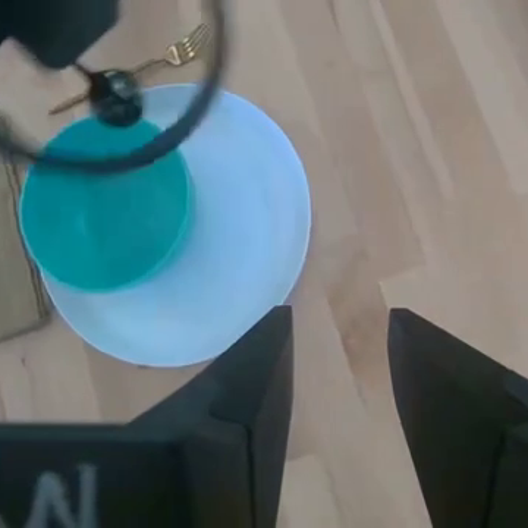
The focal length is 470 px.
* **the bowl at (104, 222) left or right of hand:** Left.
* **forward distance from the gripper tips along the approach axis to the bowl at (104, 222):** 13.2 inches.
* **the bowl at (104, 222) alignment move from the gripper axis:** 7.4 inches left, 2.5 inches down.
